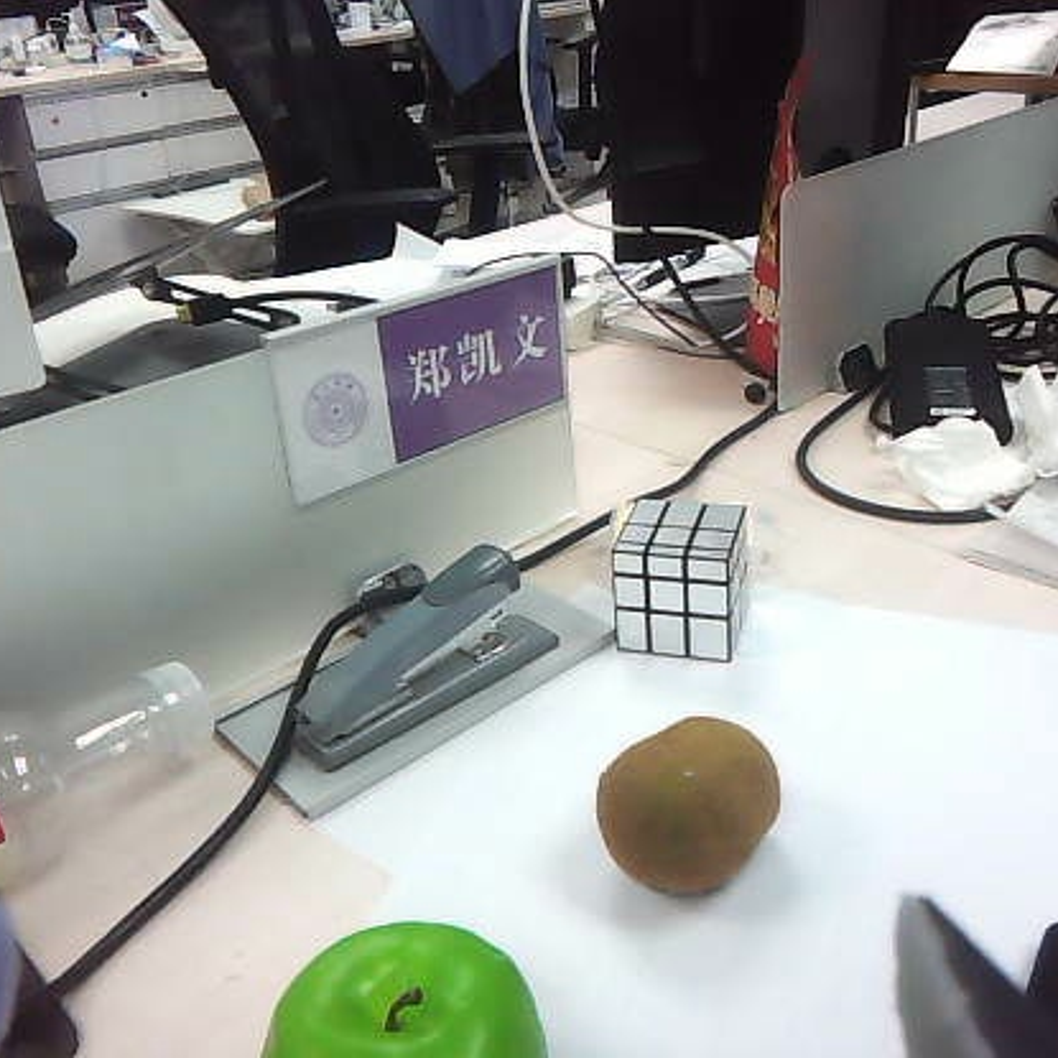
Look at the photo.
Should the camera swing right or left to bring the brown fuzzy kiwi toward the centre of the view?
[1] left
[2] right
[2]
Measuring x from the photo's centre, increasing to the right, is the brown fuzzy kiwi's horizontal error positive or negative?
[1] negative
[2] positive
[2]
